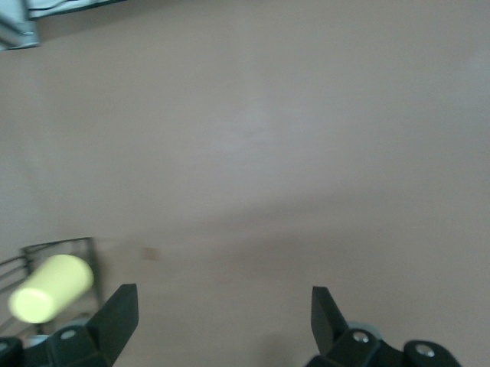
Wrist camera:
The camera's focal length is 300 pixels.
tool tip to the yellow cup at [63, 278], distance please
Measure in m.

0.400

